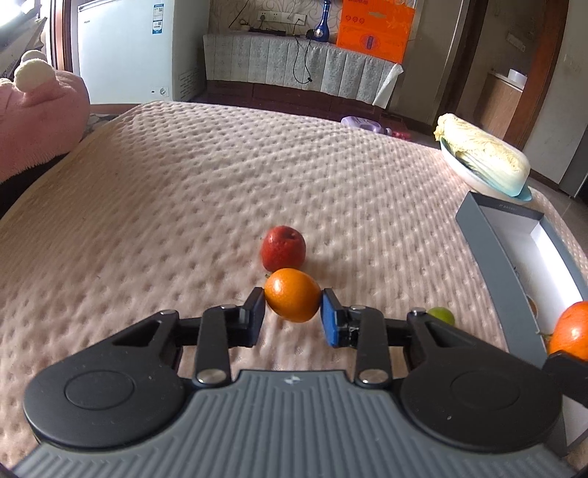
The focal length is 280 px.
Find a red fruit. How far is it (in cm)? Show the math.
Position in the image: (284, 246)
Edges: (260, 251), (305, 245)
Size in pixels = sqrt((305 - 260)**2 + (251 - 245)**2) = 45 px
Real size ~ 3.3 cm
Distance = focal length * real size / size in pixels = 280 * 3.3 / 45 = 20.5 cm
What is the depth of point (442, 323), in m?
0.087
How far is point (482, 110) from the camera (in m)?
2.561
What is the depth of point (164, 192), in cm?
25.8
